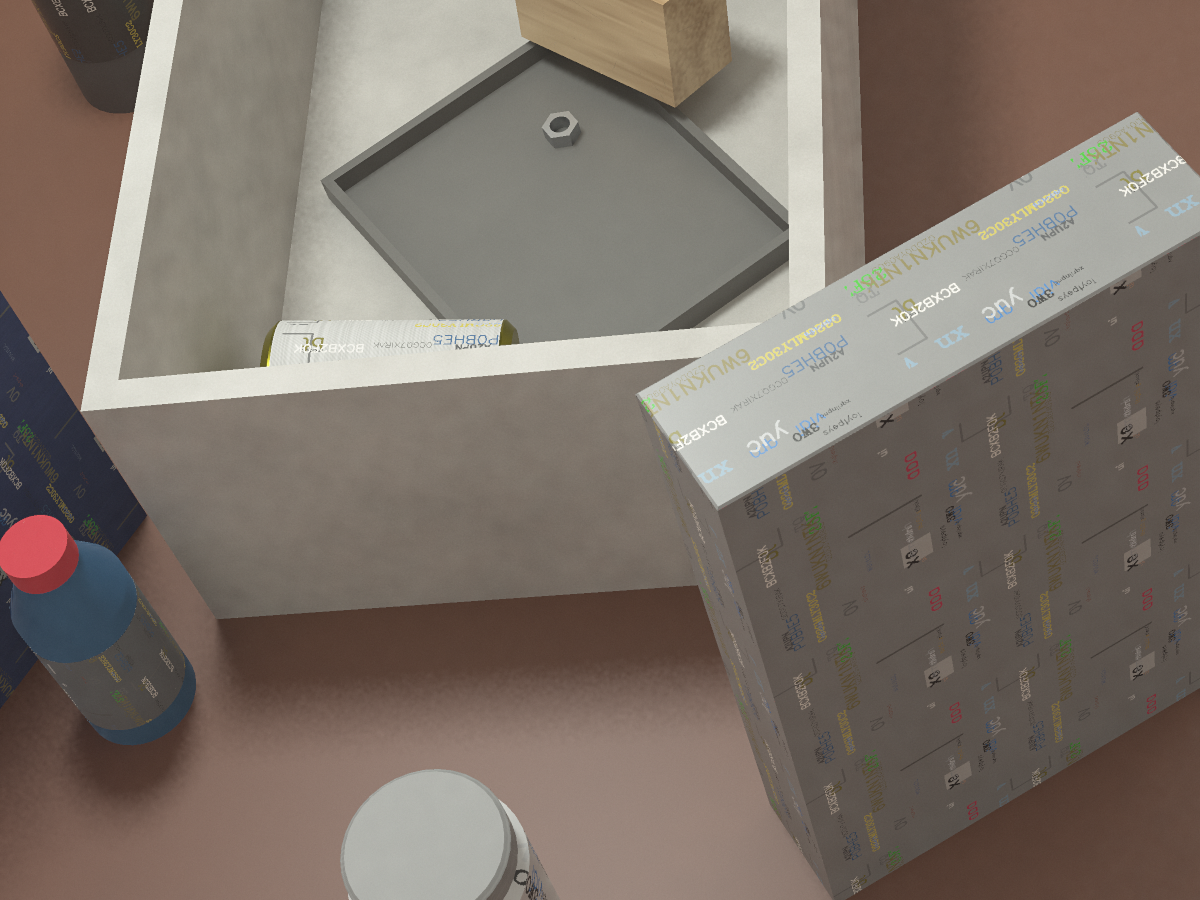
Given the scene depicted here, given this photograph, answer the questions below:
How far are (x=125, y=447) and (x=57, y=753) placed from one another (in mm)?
173

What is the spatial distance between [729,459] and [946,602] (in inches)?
5.50

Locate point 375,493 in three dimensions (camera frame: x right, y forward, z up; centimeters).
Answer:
(-9.4, 105.2, -1.8)

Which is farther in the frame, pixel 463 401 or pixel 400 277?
pixel 400 277

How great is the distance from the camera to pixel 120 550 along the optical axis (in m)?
1.18

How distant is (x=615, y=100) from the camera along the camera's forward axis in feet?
4.15

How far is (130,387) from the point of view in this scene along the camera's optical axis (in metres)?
1.01

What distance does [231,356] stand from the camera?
1154 millimetres

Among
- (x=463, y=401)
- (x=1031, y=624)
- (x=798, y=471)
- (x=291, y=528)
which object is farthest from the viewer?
(x=291, y=528)

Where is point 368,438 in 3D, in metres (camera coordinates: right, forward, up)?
(-0.094, 1.018, 0.005)

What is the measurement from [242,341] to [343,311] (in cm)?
7.2

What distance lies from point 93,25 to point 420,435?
0.39 metres

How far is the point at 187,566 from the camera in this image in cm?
110.8

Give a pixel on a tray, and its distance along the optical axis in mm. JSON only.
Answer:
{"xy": [562, 212], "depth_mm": 1231}

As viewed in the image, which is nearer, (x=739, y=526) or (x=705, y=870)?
(x=739, y=526)

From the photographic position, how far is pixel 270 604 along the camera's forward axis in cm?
113.4

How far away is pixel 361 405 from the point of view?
99.8cm

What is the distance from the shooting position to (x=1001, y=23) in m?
1.25
